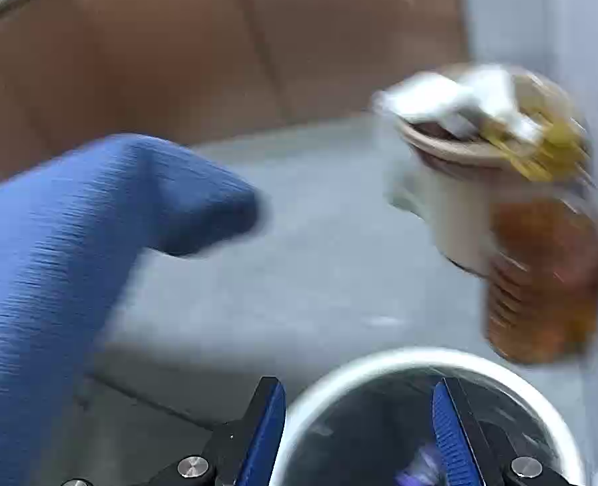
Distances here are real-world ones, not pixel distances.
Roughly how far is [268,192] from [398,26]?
509 mm

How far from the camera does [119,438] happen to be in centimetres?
66.3

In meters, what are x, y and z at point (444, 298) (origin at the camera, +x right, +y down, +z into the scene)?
(0.246, 0.093, 0.662)

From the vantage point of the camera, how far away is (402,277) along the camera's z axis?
0.723m

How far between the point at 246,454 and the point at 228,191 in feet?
0.948

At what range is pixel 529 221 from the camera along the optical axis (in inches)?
16.98

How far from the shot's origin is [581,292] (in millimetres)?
387

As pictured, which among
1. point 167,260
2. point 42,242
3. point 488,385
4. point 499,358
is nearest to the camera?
point 42,242

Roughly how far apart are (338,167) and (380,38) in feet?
1.129

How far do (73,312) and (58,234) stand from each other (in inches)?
2.09

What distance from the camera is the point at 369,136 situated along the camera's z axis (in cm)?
99.1

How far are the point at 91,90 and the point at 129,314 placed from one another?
59.5 cm

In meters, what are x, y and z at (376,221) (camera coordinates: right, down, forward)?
(0.160, -0.044, 0.843)

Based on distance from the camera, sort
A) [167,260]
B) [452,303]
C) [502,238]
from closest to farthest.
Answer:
[502,238] → [452,303] → [167,260]

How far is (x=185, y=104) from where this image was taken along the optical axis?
1.046 meters

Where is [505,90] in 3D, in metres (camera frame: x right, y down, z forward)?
(0.318, -0.252, 0.565)

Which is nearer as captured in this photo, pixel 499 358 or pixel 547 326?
pixel 547 326

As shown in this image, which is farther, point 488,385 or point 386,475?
point 386,475

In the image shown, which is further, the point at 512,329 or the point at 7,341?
the point at 512,329

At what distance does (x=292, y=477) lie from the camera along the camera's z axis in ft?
0.951

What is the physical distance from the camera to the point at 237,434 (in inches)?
3.43

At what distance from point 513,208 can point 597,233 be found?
109 millimetres

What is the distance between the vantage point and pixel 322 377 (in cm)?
63.5
